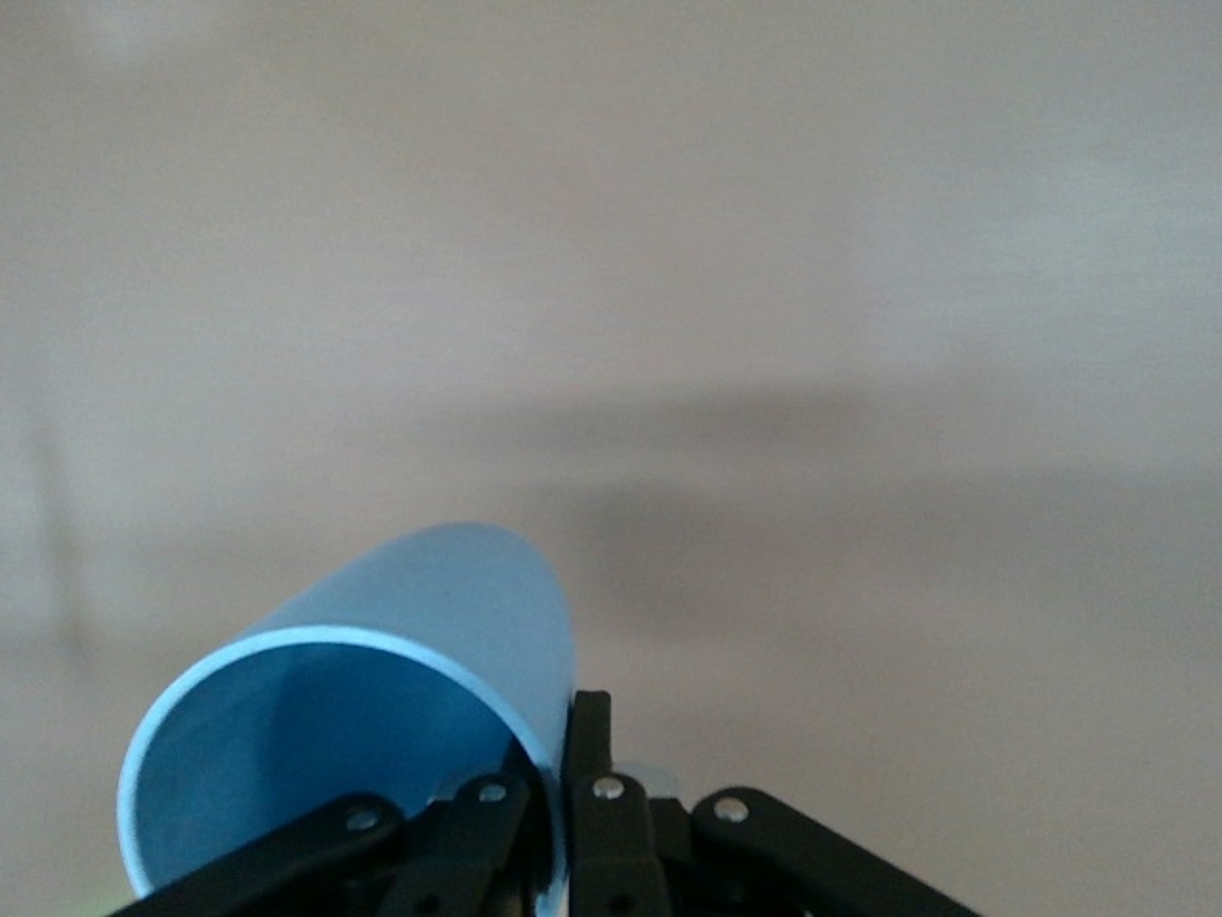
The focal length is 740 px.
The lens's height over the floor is 0.372m.
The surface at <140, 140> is 0.000m above the floor.
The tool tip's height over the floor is 0.238m.
